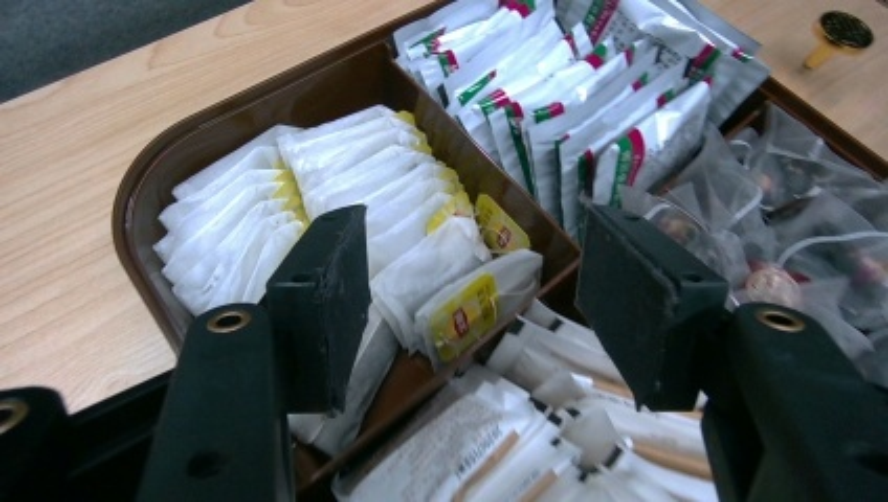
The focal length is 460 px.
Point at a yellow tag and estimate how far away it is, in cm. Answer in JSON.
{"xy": [463, 318], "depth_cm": 16.7}
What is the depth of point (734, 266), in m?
0.158
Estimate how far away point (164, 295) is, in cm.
14.4
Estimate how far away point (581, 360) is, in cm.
14.9
